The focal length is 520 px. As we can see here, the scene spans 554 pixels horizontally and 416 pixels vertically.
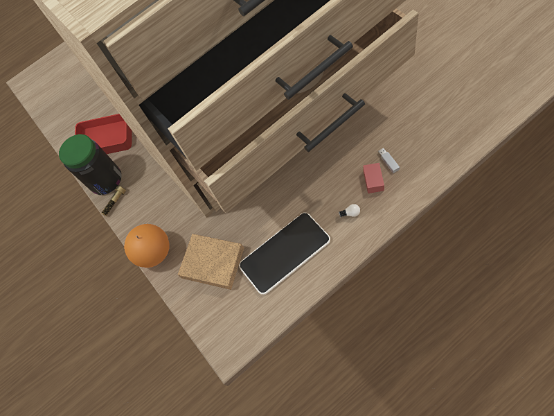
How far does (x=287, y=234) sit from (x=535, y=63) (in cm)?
56.6

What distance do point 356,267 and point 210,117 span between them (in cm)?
36.7

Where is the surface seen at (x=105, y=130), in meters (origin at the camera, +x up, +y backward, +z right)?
(0.161, -1.064, -0.354)

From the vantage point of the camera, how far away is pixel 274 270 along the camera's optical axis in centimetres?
86.7

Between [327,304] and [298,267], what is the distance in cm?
70.3

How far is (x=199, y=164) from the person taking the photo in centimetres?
70.0

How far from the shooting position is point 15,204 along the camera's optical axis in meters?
1.88

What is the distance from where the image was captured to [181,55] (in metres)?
0.62

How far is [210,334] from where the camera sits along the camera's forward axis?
84.8 centimetres

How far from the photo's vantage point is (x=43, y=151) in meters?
1.96

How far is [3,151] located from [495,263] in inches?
71.14

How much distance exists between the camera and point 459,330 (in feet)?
4.72

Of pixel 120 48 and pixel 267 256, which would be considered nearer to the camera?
pixel 120 48

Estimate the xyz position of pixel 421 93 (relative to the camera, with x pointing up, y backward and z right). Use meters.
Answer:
(0.217, -0.976, 0.273)

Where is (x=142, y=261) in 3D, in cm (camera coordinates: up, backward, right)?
(-9.1, -86.9, -22.7)

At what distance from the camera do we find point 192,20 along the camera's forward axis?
0.60m

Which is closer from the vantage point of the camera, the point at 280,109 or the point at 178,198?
the point at 280,109

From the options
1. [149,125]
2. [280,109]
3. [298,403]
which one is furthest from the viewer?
[298,403]

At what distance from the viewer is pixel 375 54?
0.78 metres

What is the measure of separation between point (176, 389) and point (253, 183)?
944 mm

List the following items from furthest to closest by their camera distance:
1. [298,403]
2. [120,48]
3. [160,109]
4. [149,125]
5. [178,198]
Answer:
[298,403] → [178,198] → [160,109] → [149,125] → [120,48]

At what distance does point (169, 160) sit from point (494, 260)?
1.11m
